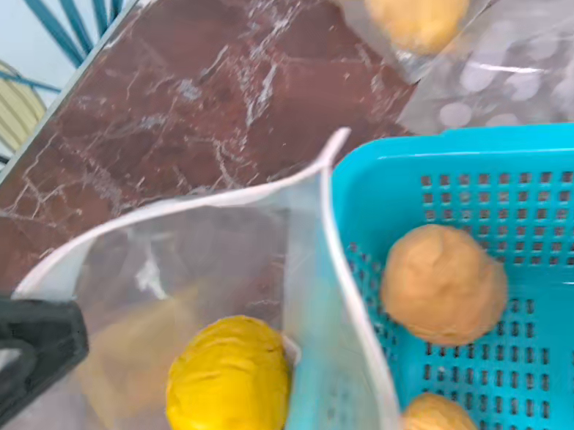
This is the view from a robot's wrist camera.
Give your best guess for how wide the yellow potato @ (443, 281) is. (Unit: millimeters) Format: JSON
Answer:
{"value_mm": 74}
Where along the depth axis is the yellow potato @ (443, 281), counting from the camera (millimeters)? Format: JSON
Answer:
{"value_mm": 268}
